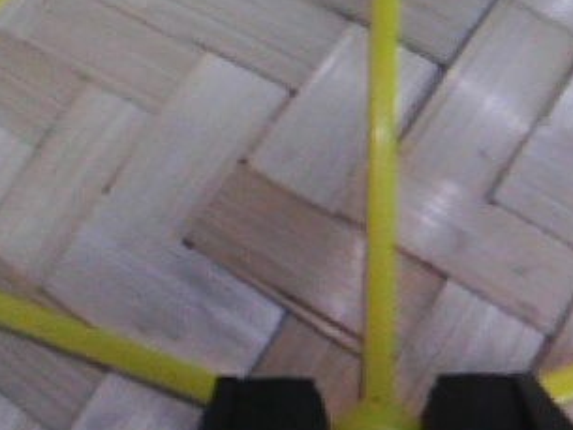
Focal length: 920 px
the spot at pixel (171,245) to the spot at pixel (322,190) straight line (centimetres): 2.4
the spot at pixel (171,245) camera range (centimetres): 14.0
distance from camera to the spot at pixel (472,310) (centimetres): 13.3
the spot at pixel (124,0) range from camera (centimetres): 15.5
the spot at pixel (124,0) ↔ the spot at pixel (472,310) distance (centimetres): 7.6
